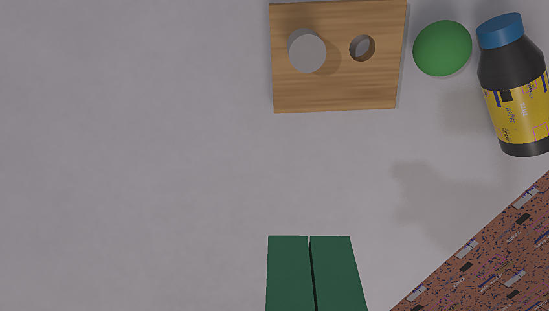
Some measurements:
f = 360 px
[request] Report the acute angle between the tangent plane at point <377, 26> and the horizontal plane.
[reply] ~0 degrees
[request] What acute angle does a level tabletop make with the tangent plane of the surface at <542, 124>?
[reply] ~4 degrees
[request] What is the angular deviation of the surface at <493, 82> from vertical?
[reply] ~31 degrees
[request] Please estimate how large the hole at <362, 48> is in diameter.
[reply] ~2.1 centimetres
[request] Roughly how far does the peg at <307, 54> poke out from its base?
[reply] ~3.5 centimetres
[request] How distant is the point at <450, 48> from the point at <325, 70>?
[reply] ~9.2 centimetres
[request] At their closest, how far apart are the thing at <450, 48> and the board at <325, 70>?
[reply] ~0.9 centimetres
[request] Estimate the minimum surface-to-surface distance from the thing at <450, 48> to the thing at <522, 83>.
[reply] ~0.7 centimetres
